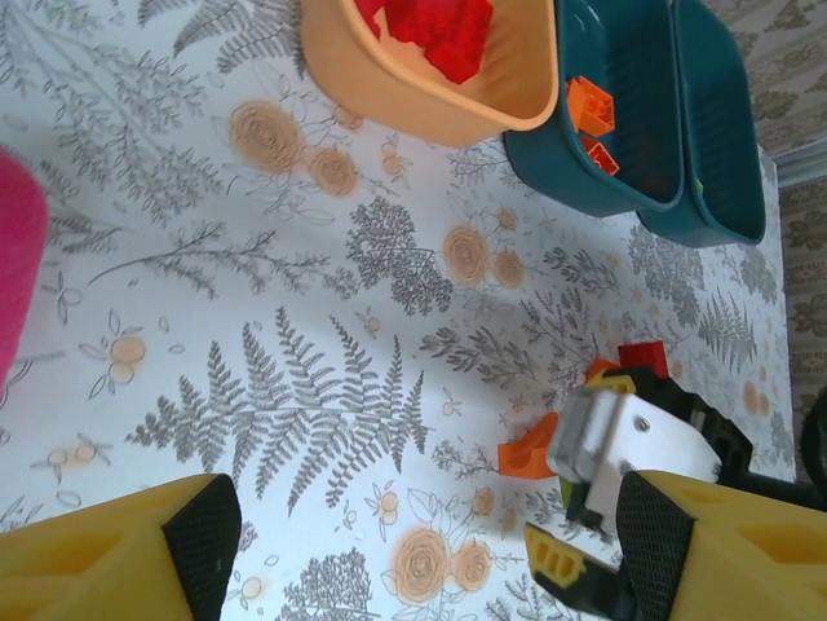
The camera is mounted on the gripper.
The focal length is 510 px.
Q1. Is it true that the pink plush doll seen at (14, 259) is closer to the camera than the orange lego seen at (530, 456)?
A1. yes

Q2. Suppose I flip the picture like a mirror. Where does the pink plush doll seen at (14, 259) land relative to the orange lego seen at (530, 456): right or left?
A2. right

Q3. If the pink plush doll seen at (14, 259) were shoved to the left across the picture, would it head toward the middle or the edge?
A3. the edge

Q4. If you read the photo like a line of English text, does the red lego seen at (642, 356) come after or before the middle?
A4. after

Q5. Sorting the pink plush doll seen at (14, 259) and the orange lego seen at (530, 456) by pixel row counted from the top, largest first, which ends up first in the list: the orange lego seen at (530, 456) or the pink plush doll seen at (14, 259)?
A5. the orange lego

